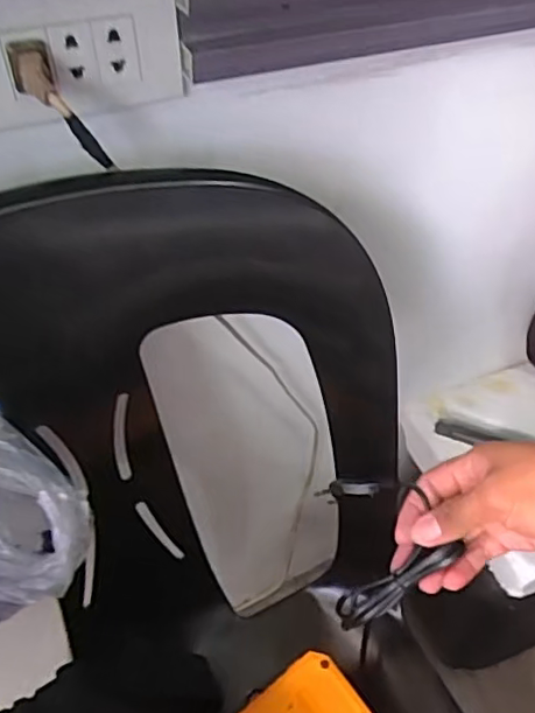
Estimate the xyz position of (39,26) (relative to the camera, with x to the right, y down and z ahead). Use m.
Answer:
(-0.120, -0.174, 0.370)

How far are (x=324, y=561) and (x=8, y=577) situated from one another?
0.72 metres

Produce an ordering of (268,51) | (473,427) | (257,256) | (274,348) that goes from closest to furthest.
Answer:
(268,51), (257,256), (274,348), (473,427)

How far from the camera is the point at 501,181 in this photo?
65.8 cm

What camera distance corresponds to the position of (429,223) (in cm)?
66.1

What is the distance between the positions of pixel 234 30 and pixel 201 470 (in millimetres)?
464

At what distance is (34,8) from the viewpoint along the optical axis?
37.0 cm

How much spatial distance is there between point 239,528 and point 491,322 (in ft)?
1.32

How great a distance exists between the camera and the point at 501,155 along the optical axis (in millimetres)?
630

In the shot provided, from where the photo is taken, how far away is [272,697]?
0.48 metres

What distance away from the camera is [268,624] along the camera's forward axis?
584 millimetres

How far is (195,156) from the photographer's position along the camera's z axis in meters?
0.48

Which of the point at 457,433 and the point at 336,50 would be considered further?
the point at 457,433

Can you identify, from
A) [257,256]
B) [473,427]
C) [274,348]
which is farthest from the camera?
[473,427]

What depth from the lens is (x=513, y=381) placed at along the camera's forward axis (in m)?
0.88

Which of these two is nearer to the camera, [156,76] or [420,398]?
[156,76]

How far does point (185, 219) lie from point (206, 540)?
1.700 ft

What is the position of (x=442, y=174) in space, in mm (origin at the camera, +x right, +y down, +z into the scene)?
(161, -168, 617)

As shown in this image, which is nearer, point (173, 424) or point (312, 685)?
point (312, 685)

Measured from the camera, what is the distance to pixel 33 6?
37.0cm

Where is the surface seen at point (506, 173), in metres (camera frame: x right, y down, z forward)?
(0.234, -0.179, 0.651)

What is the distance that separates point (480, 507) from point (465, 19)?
0.33 m

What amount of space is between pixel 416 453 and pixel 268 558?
0.28 m
